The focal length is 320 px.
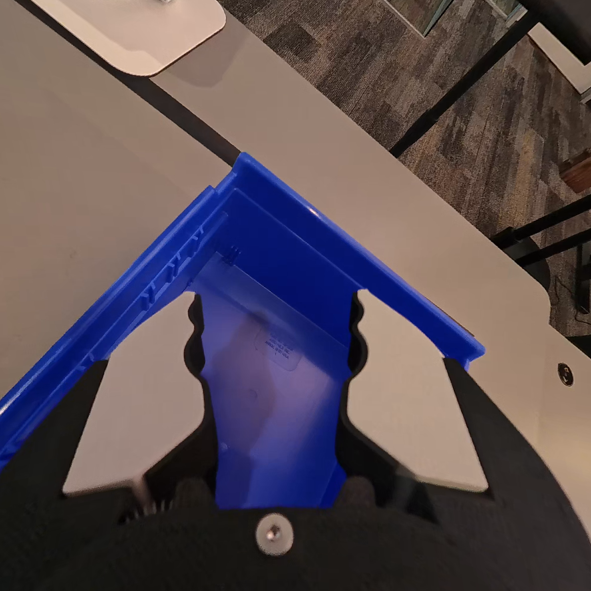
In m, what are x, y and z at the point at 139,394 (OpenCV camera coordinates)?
(-0.039, 0.025, 0.077)

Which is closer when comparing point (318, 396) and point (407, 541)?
point (407, 541)

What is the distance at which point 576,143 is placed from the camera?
2691 millimetres

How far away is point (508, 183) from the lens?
2.036m

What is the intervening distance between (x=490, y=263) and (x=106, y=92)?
18.79 inches

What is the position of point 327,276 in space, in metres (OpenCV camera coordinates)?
(0.023, -0.013, 0.243)

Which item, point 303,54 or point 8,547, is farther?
point 303,54

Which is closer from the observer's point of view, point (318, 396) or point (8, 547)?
point (8, 547)

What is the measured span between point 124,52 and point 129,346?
1.095ft

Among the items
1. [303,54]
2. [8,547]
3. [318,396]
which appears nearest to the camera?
[8,547]

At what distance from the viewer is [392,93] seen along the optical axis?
182.2 centimetres

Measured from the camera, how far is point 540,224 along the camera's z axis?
680mm

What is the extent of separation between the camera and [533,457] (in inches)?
2.62

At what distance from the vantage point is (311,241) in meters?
0.224

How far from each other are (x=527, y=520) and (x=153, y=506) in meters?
0.069

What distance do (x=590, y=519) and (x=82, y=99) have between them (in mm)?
732

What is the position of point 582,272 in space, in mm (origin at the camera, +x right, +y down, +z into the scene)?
(1664, -125, 1985)

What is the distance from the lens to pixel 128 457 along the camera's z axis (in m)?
0.062

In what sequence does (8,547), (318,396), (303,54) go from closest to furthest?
1. (8,547)
2. (318,396)
3. (303,54)

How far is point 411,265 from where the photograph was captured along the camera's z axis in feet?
1.254

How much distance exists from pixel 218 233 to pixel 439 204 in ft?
1.066

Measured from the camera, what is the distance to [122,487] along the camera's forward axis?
5.8 cm

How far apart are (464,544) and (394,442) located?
2.1 centimetres
